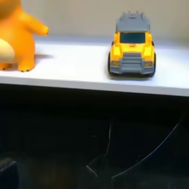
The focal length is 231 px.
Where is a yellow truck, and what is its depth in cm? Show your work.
Location: (132, 42)
Opposite edges: (111, 43), (153, 44)
Apparent size = √((153 - 111)² + (44 - 43)²) = 42 px
Real size ≈ 5.3 cm
Distance = focal length · real size / apparent size = 231 · 5.3 / 42 = 29.1 cm
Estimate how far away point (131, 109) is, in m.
0.41
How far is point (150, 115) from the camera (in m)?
0.39
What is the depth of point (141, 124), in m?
0.37
